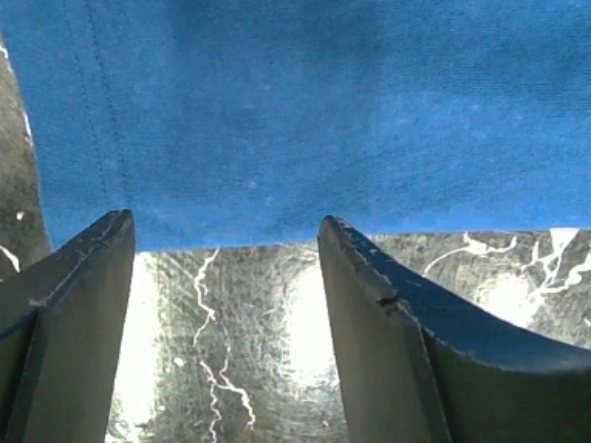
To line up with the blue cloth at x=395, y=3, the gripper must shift right.
